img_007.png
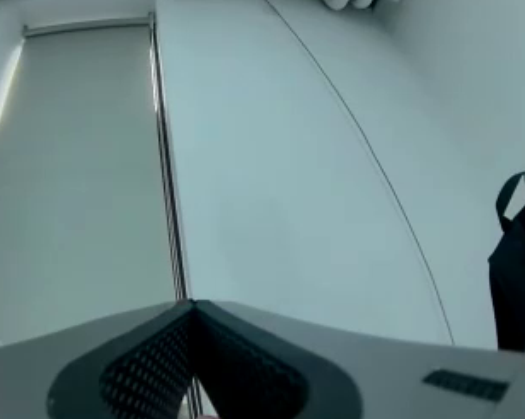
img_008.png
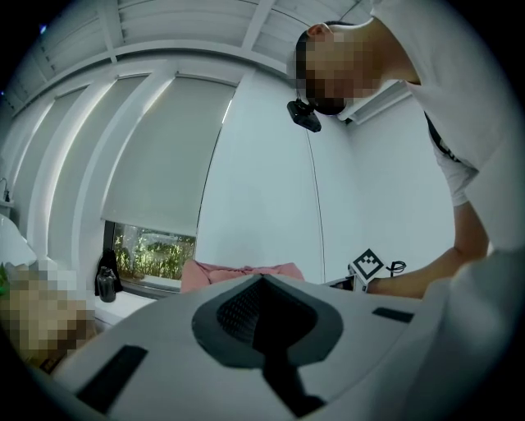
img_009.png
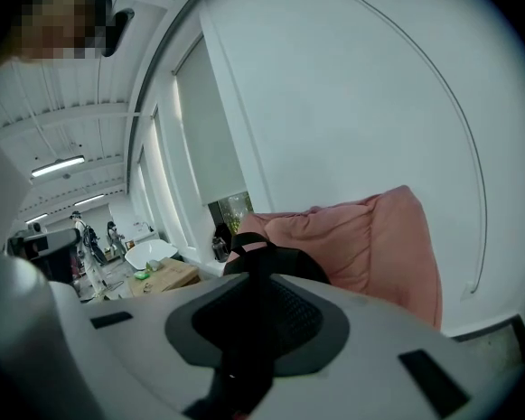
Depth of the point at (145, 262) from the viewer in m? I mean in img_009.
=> 1.364
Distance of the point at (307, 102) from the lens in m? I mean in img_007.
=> 1.009
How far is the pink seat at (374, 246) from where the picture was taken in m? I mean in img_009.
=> 0.310
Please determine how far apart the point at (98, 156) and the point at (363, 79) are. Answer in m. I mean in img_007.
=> 1.293
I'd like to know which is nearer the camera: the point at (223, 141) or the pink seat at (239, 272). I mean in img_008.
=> pink seat at (239, 272)
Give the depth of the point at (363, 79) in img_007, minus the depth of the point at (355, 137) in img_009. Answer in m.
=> 0.862
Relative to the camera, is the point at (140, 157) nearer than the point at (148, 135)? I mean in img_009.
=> no
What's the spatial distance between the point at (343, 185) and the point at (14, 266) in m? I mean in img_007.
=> 1.193
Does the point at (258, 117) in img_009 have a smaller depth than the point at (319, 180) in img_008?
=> yes
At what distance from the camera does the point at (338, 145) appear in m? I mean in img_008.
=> 1.202
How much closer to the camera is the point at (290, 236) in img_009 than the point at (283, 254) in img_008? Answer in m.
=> 0.285
